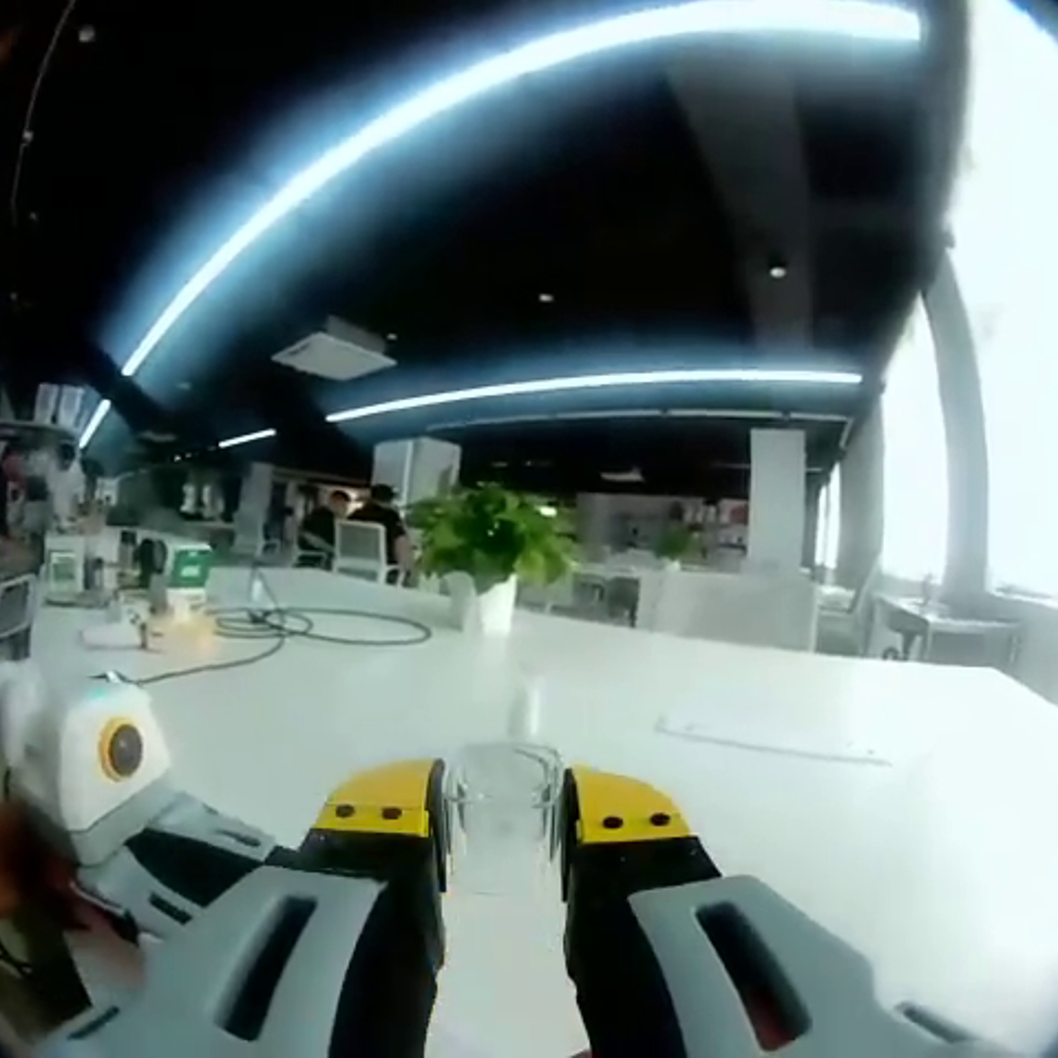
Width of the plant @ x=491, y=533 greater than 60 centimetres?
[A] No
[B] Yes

A

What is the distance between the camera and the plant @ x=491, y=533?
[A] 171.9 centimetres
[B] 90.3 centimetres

B

